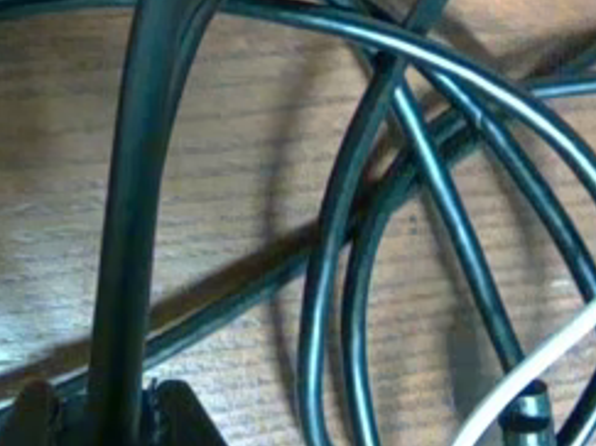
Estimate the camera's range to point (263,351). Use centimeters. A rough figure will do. Around 15 cm.
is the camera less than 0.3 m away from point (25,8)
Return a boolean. true
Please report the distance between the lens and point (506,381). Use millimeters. About 163 mm from the camera.
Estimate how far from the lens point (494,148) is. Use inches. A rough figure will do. Point (494,148) sits about 6 in away.
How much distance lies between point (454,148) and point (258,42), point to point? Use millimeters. My estimate is 43 mm.
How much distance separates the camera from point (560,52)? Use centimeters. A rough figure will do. It's roughly 18 cm from the lens.
